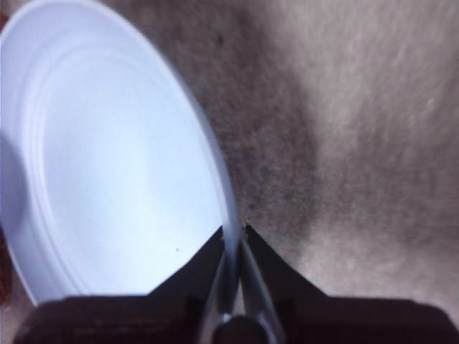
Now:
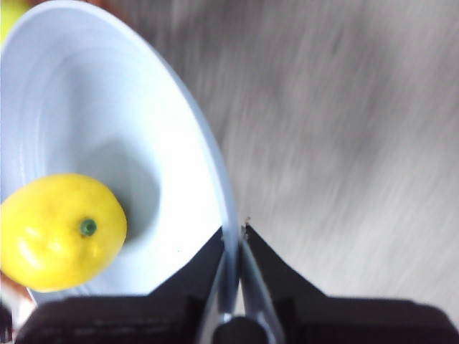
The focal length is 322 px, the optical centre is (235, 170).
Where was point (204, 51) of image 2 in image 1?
hidden
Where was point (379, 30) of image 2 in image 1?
[268, 21]
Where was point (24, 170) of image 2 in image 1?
out of view
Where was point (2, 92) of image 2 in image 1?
out of view
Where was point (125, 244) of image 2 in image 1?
out of view
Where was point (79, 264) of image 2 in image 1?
out of view
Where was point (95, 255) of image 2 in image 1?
out of view
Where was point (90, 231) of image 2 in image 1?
out of view
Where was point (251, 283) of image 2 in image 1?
on the gripper
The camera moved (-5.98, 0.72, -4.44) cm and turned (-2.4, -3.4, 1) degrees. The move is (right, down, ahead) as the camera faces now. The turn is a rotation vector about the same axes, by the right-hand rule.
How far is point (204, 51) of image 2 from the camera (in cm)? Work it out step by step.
Same point in image 1: hidden, so can't triangulate
Estimated depth ≈ 25.0 cm
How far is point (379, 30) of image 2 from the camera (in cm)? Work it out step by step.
Same point in image 1: (268, 21)
Lens distortion: small
Corrected for the turn = (268, 21) rotated by (2.4, 3.4, -1) degrees = (286, 2)
Disparity in x = 286 - 379 = -93 px
Pixels from centre = 286 - 235 = 51 px
Depth = (focal length · move right - pixels from centre · move ahead) / disparity = (322 · (-5.98) - 51 · (-4.44)) / (-93) = (-1925.56 - (-226.44)) / (-93) = -1699.12 / (-93) = 18.3 cm
